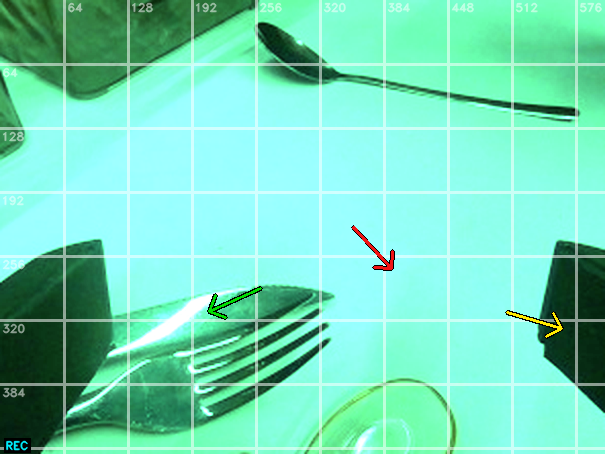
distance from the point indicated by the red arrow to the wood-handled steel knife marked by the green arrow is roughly 7 cm
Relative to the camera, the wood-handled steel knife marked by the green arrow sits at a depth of 14 cm.
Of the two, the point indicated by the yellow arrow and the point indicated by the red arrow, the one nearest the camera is the point indicated by the yellow arrow.
